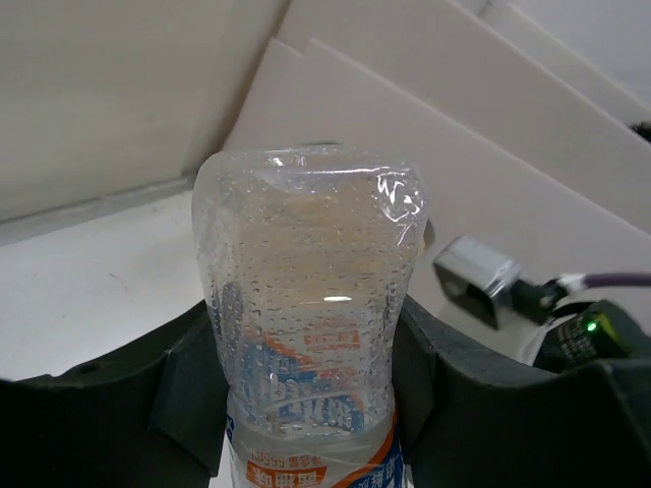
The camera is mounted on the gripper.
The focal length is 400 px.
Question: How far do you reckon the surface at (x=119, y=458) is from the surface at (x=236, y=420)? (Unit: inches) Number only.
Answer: 1.8

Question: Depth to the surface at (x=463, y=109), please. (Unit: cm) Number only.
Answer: 67.4

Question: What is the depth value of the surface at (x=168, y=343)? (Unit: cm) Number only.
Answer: 9.0

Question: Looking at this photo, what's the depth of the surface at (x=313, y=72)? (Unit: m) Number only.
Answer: 0.757

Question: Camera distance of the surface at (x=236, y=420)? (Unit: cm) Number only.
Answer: 11.0

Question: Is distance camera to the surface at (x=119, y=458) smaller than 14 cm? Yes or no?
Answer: Yes

